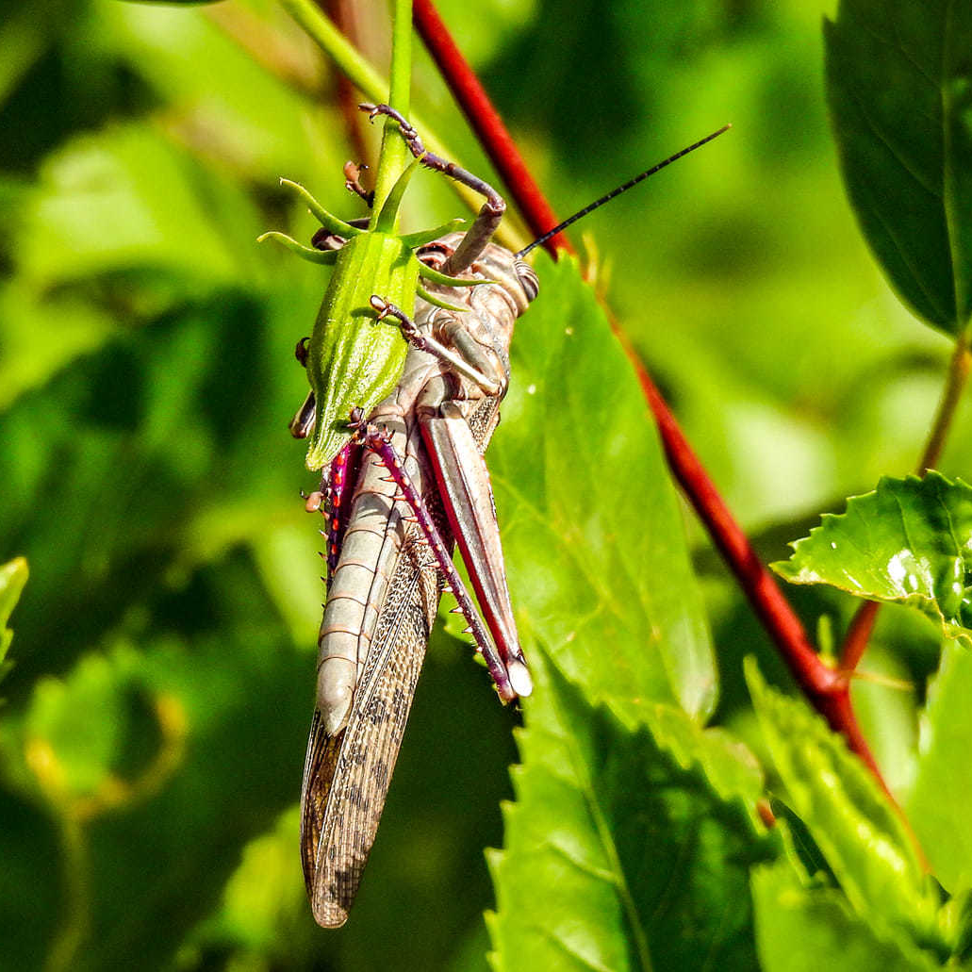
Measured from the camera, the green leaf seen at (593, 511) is 17.0 cm away.
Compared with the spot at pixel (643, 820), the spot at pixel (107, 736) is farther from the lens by 5.9 cm.
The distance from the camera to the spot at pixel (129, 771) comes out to 20.2 cm.
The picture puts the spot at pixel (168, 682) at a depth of 20.1 cm.
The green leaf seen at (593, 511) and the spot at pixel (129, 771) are 6.5 cm apart.
